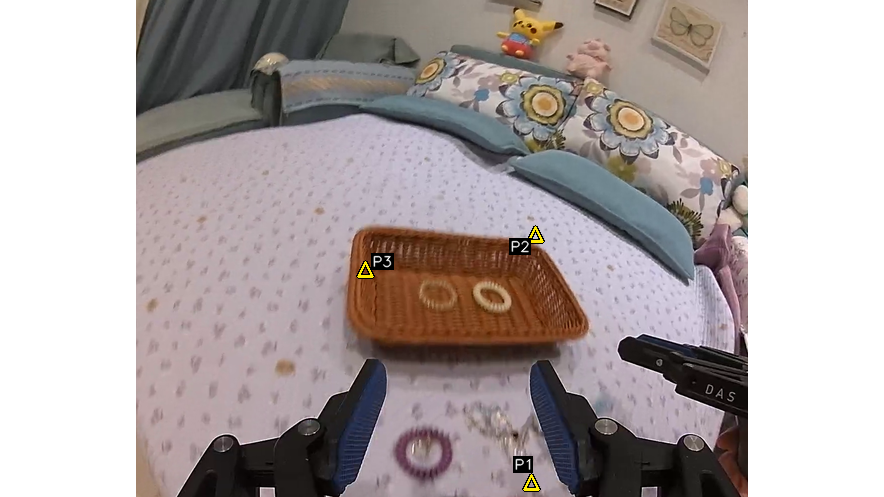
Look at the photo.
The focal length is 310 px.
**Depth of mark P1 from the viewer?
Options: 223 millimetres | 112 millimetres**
223 millimetres

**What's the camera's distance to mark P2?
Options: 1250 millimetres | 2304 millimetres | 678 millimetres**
678 millimetres

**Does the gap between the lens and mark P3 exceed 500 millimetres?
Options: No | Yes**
No

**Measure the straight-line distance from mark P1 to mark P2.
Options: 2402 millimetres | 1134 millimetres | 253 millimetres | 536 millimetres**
536 millimetres

